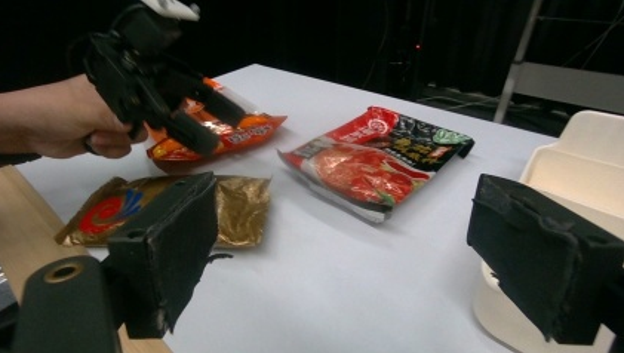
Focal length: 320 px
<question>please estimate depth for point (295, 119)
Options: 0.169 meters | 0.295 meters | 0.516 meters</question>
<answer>0.516 meters</answer>
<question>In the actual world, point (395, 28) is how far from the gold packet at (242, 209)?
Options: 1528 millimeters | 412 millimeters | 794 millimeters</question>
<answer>1528 millimeters</answer>
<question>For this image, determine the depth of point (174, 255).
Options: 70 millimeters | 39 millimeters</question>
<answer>70 millimeters</answer>
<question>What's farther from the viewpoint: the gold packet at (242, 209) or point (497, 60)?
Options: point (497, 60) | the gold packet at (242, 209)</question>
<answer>point (497, 60)</answer>
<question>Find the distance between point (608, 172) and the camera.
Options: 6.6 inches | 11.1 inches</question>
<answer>11.1 inches</answer>
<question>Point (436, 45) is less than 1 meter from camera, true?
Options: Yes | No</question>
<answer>No</answer>
